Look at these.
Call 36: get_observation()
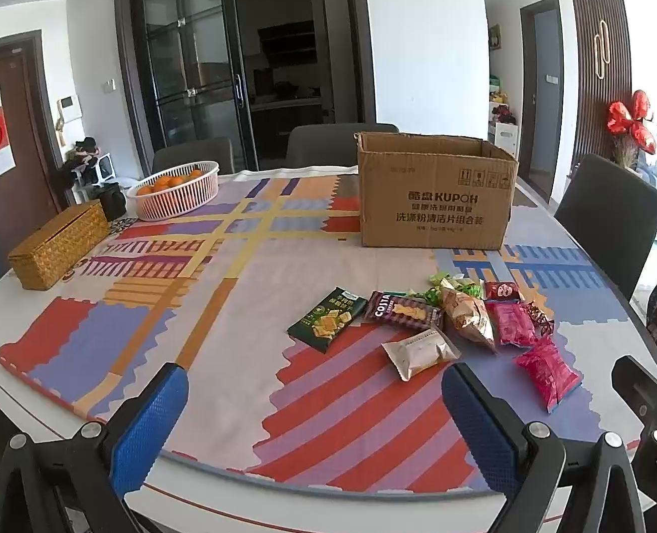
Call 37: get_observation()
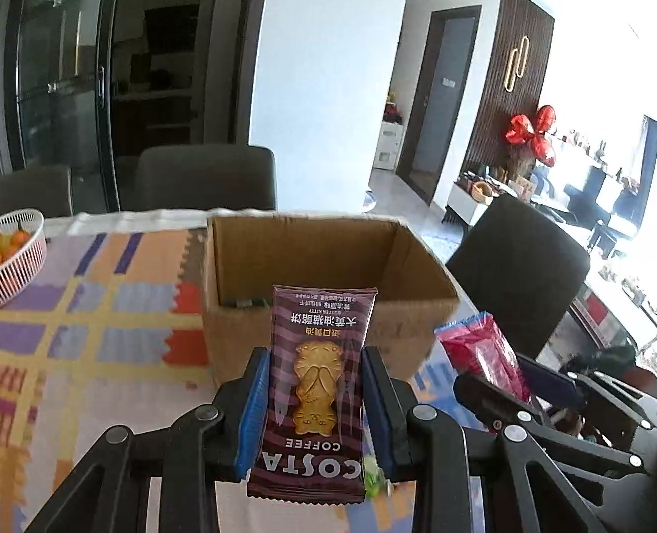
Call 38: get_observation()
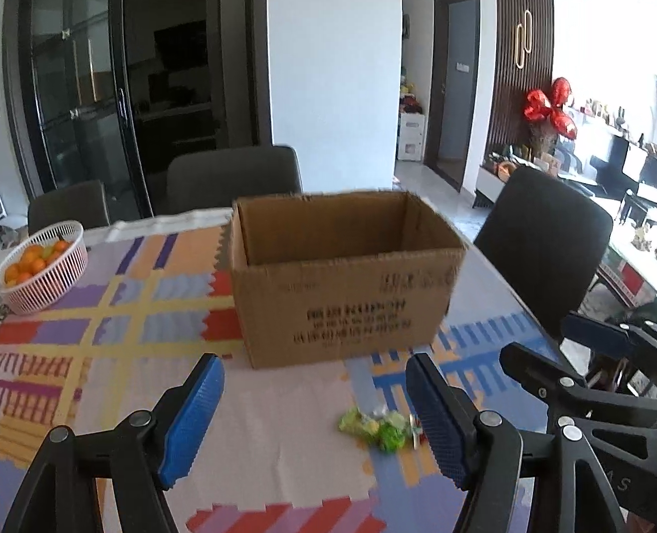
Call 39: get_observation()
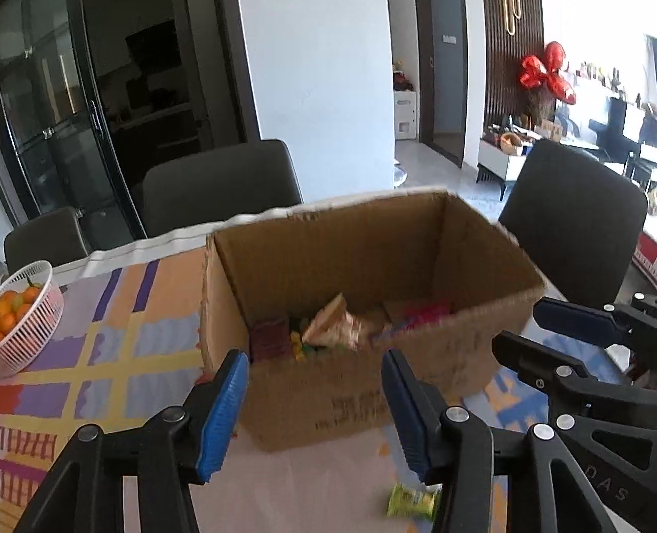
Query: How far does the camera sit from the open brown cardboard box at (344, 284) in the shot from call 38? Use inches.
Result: about 11.0 inches
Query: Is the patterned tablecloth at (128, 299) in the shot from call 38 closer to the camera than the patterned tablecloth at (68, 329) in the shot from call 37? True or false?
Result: false
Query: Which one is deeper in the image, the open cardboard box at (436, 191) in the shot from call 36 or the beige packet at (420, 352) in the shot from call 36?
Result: the open cardboard box
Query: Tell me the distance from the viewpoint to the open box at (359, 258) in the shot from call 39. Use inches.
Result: about 12.1 inches
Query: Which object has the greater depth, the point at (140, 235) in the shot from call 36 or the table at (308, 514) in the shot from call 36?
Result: the point at (140, 235) in the shot from call 36
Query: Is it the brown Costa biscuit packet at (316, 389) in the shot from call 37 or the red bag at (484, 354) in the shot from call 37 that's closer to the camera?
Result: the brown Costa biscuit packet
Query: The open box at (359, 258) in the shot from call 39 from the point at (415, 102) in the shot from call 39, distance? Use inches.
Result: about 136.9 inches
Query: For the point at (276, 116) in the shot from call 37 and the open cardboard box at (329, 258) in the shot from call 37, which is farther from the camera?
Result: the point at (276, 116) in the shot from call 37
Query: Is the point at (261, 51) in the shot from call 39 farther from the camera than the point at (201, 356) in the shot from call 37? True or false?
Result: true
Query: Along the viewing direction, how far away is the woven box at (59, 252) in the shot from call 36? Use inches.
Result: about 18.7 inches
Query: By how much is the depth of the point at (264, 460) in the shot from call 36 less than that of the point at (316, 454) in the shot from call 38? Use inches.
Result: 2.0 inches
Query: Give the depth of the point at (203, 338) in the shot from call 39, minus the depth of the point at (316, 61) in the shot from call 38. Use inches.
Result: -38.3 inches
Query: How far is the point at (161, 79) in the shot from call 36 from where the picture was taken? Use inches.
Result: about 59.9 inches
